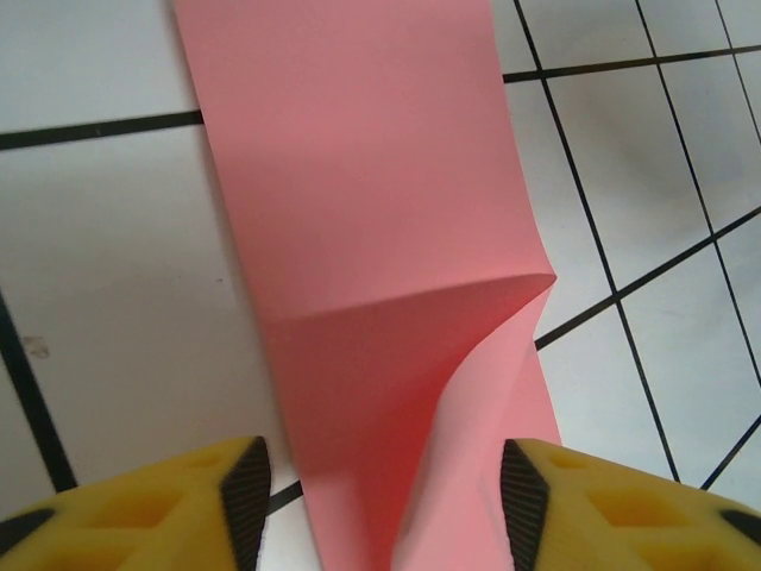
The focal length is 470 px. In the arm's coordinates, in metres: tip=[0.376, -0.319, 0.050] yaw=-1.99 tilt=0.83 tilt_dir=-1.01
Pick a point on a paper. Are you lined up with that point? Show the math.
Paper: at (397, 270)
Spot straight below the gripper: (310, 440)
Error right in the image ≈ 0.027 m
Error up in the image ≈ 0.049 m
Image right, in the arm's axes = (cos(yaw), sin(yaw)) = (cos(-1.99), sin(-1.99)) = (-0.407, -0.913)
Image up, in the arm's axes = (-sin(yaw), cos(yaw)) = (0.913, -0.407)
Move = error right × image right + error up × image up = 0.027 × (-0.407, -0.913) + 0.049 × (0.913, -0.407) = (0.034, -0.045) m
Goal = tip + move = (0.376, -0.319) + (0.034, -0.045) = (0.410, -0.364) m
Distance to move = √(0.034² + (-0.045)²) = 0.056 m
Lined up (within 0.02 m)? 0.056 ≥ 0.02, so no
